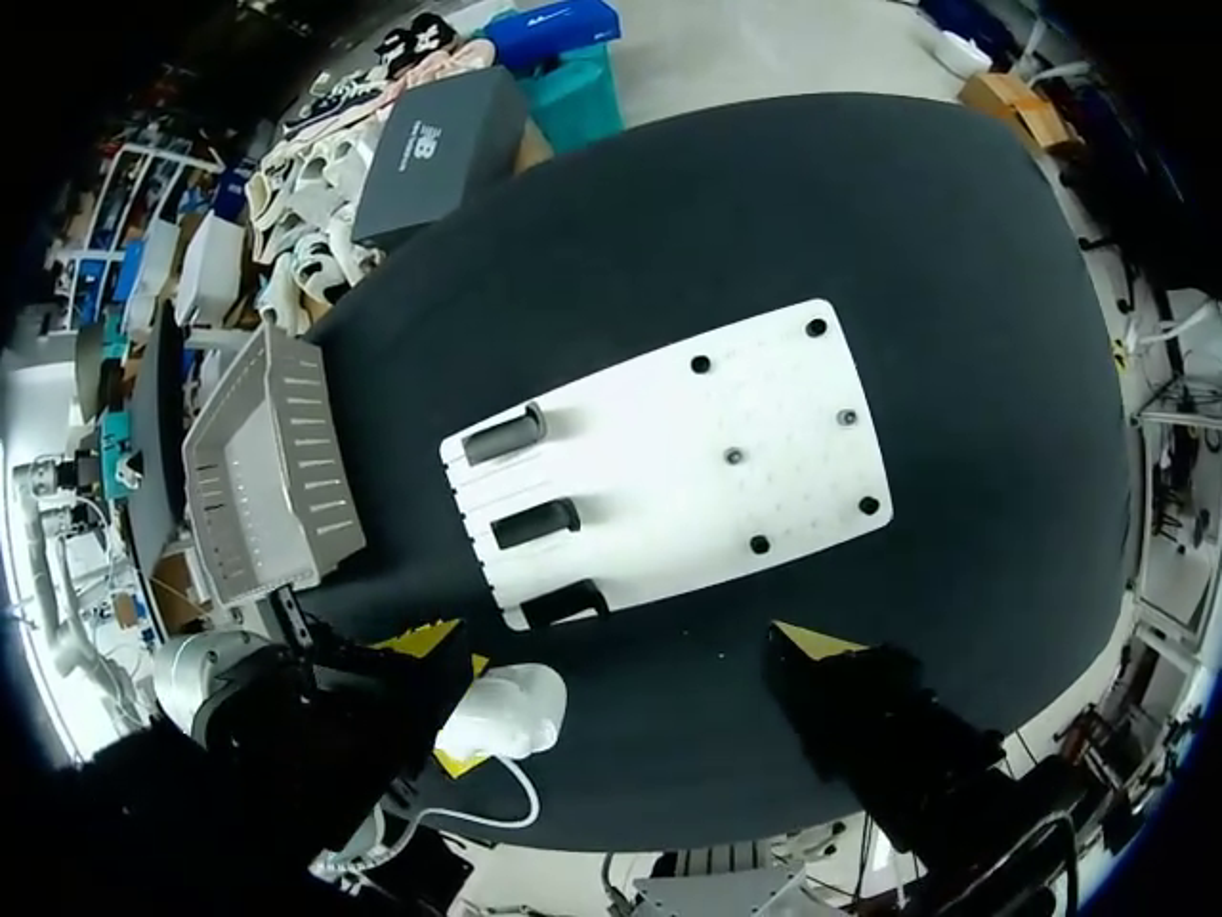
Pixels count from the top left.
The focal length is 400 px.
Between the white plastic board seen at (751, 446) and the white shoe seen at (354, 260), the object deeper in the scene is the white shoe.
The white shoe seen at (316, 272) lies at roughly 48.9 centimetres from the camera.
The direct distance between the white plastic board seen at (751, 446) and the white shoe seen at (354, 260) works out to 70.6 centimetres.
